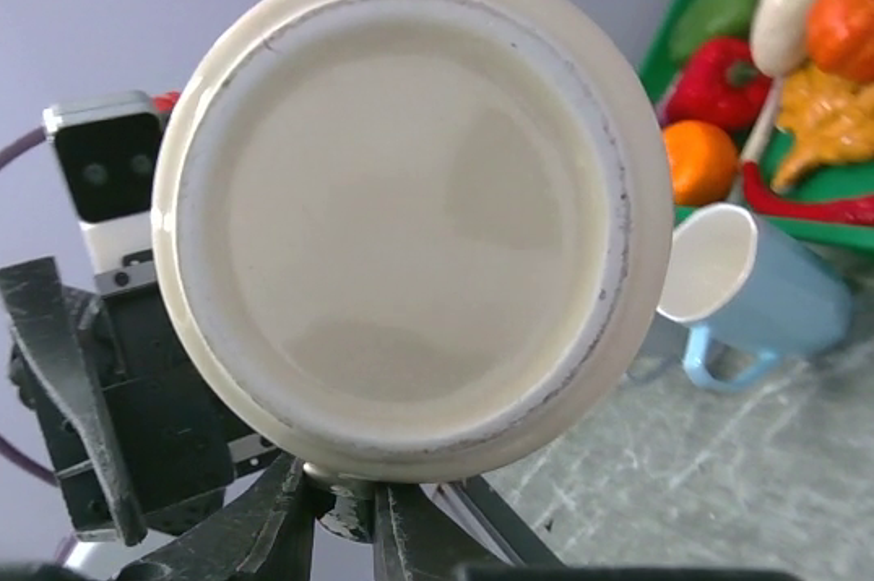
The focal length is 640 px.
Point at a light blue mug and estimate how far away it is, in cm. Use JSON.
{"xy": [749, 291], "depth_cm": 38.6}
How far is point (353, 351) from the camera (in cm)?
10.4
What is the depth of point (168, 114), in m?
0.246
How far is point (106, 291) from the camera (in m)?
0.246
